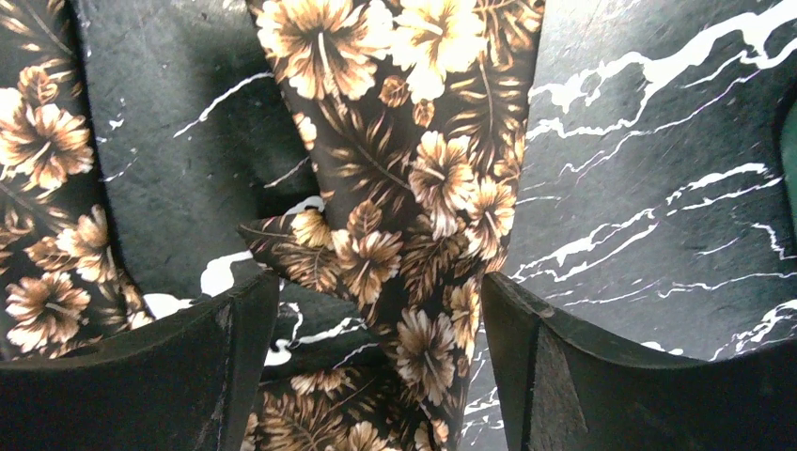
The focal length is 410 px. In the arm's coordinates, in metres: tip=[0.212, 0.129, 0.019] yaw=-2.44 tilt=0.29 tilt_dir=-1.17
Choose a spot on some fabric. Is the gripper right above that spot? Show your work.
Fabric: pixel (402, 75)
Where the gripper would land: (377, 277)
Offset right in the image ~ 0.008 m
Offset up in the image ~ 0.072 m
Image right, in the arm's axes = (cos(yaw), sin(yaw)) = (cos(-2.44), sin(-2.44)) = (-0.764, -0.645)
Image up, in the arm's axes = (-sin(yaw), cos(yaw)) = (0.645, -0.764)
Move = offset right * image right + offset up * image up = 0.008 * (-0.764, -0.645) + 0.072 * (0.645, -0.764) = (0.040, -0.060) m
Goal = tip + move = (0.212, 0.129) + (0.040, -0.060) = (0.252, 0.069) m
Distance to move = sqrt(0.040**2 + (-0.060)**2) = 0.072 m
Lined up (within 0.02 m)? 0.072 >= 0.02, so no
